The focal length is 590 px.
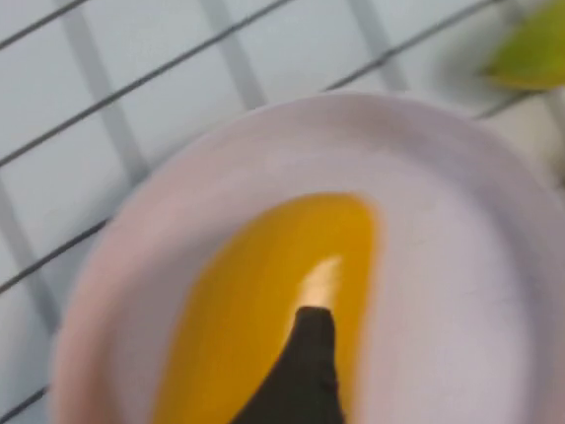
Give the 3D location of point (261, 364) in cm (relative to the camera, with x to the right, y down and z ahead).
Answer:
(-0.6, 4.3, 16.7)

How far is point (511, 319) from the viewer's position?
22.4 centimetres

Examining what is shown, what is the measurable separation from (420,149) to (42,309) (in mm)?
160

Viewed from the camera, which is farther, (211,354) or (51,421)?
(51,421)

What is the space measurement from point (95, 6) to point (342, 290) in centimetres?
15.8

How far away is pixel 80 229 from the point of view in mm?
238

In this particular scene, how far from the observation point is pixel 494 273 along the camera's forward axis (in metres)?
0.225

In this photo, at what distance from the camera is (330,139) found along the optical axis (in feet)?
0.755

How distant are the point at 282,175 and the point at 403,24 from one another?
77mm

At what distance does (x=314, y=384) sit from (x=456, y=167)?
16.5 cm

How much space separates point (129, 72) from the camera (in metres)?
0.243

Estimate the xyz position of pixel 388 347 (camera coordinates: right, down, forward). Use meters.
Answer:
(0.040, 0.052, 0.225)

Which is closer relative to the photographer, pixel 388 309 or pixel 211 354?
pixel 211 354

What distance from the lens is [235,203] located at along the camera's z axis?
231 mm

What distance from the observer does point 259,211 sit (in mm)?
231

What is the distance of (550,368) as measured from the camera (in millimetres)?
219

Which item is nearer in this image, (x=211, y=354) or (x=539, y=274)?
(x=211, y=354)
